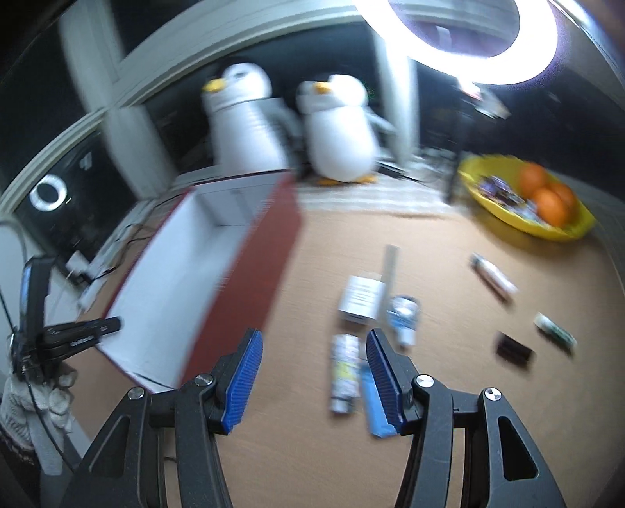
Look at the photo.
1. need distance the spot at (249, 418) to the spot at (139, 204)
A. 0.738 metres
B. 2.545 metres
C. 1.370 metres
D. 4.729 metres
A
2. How far from the spot at (413, 295) is the spot at (435, 252)?
A. 0.373 metres
B. 0.171 metres
C. 0.078 metres
C
3. Could you work out the distance between the spot at (461, 375) and the spot at (357, 282)?
A. 0.278 metres
B. 0.158 metres
B
4. depth from camera for the spot at (357, 282)
A. 0.507 metres
B. 0.271 metres
B
